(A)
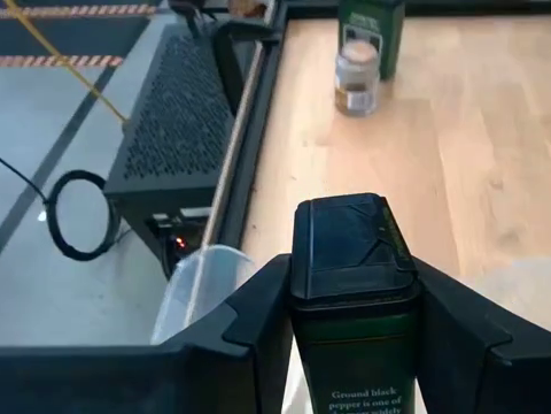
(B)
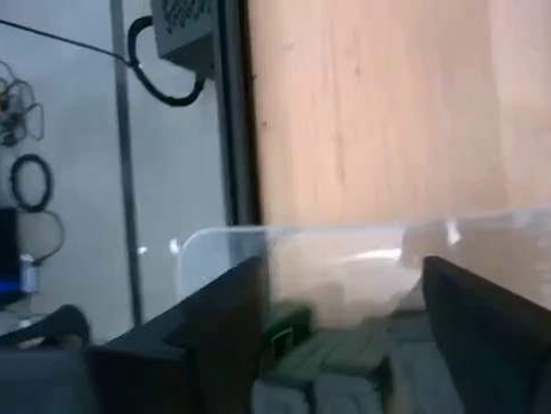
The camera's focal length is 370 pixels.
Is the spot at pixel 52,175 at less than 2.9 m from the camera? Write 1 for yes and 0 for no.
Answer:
1
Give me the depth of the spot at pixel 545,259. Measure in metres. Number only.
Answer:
0.183
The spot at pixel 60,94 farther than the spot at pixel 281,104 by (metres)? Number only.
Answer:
1.524
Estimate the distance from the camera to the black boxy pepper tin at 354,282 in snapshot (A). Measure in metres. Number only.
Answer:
0.082
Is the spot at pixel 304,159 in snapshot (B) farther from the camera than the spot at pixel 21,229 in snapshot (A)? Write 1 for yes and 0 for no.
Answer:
0
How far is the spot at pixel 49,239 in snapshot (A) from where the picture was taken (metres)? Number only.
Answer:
1.385
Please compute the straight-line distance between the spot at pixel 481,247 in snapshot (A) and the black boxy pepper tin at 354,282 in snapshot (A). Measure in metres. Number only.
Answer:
0.215
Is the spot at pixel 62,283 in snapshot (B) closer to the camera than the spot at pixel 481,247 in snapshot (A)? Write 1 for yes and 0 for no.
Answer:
0
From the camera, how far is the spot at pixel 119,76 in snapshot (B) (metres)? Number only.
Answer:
1.579
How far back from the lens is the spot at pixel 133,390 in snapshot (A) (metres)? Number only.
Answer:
0.037
